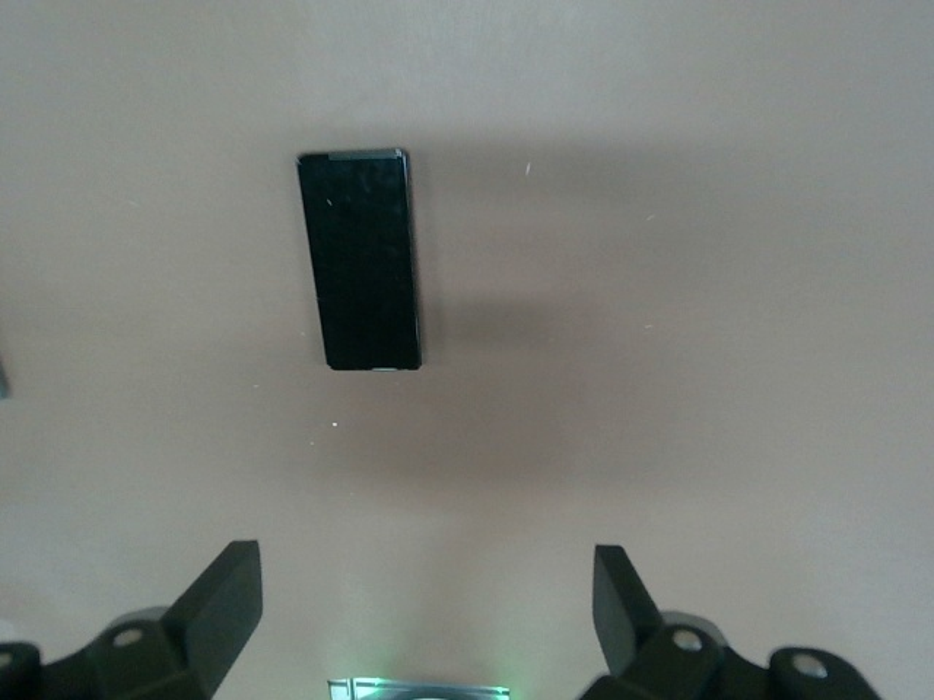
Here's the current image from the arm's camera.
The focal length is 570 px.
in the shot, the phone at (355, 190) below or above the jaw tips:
Above
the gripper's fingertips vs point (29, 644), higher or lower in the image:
Higher
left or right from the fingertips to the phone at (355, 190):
Left
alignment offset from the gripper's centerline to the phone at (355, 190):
Left: 0.064 m and up: 0.142 m
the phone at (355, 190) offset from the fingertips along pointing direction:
0.229 m
